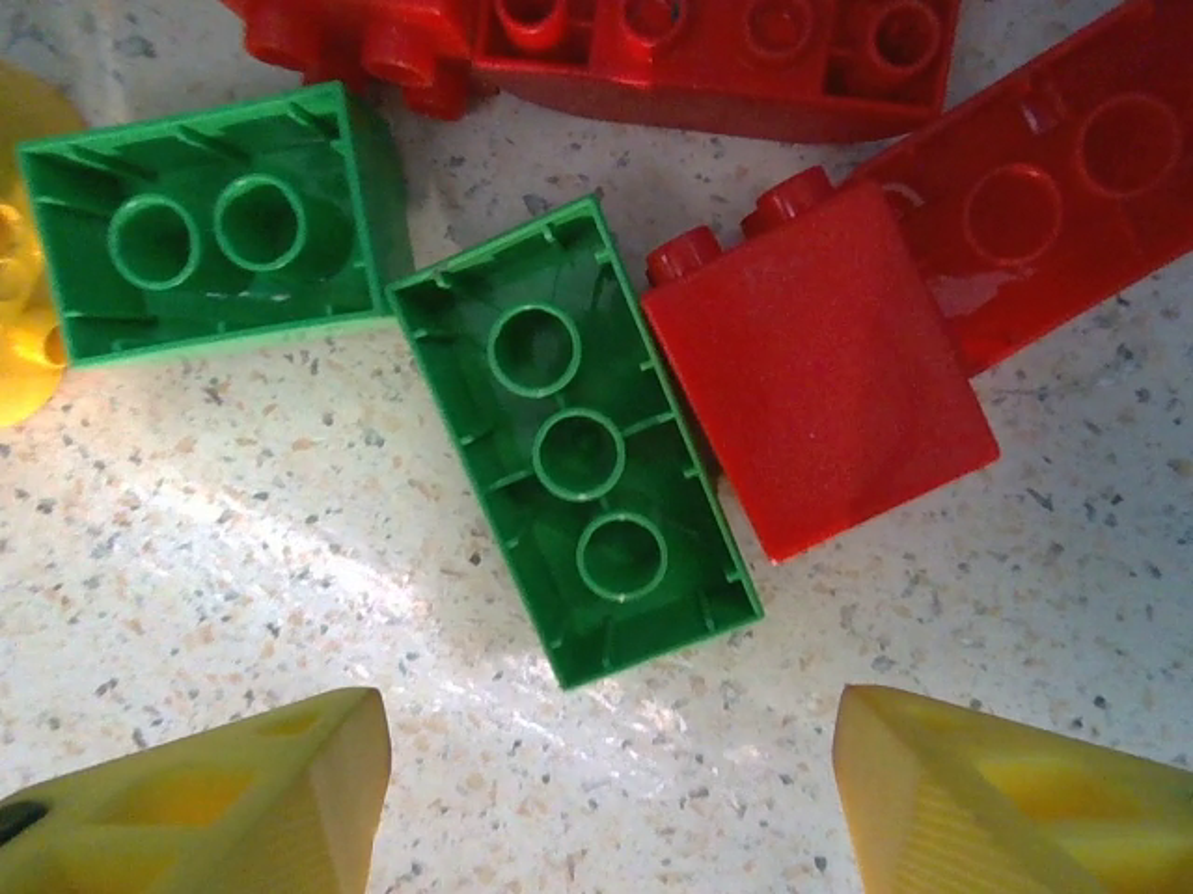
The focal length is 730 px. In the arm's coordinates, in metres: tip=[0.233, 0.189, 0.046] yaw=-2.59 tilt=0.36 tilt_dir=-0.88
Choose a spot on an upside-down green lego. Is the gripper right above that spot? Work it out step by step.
Upside-down green lego: pixel (575, 444)
Where the gripper would land: (614, 685)
Error right in the picture ≈ -0.005 m
Error up in the picture ≈ 0.035 m
Picture right, in the arm's axes = (cos(yaw), sin(yaw)) = (cos(-2.59), sin(-2.59)) = (-0.852, -0.524)
Picture up, in the arm's axes = (-sin(yaw), cos(yaw)) = (0.524, -0.852)
Move = error right · picture right + error up · picture up = -0.005 · (-0.852, -0.524) + 0.035 · (0.524, -0.852) = (0.023, -0.027) m
Target = tip + move = (0.233, 0.189) + (0.023, -0.027) = (0.256, 0.162) m
Distance to move = √(0.023² + (-0.027)²) = 0.035 m
Lined up (within 0.02 m)? 0.035 ≥ 0.02, so no
